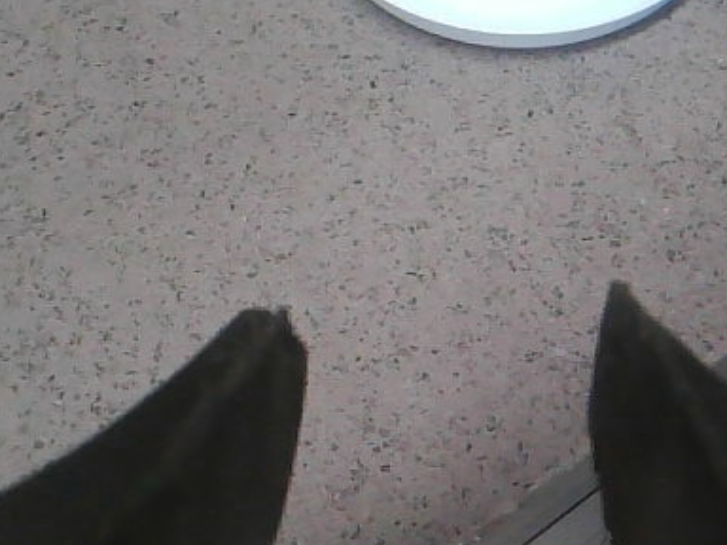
Input: Estimate the distance from the camera to point column 495, row 131.
Output: 34.0 cm.
Input: Report the depth value at point column 95, row 248.
Output: 33.5 cm.
Input: Depth-wise, which is further back, point column 241, row 527 or point column 400, row 540?
Output: Point column 400, row 540.
Input: Find the distance between point column 633, row 74 and the camera.
Output: 34.5 cm.
Input: How far is point column 440, row 148 from me, looking through this camera?
Output: 33.9 cm.
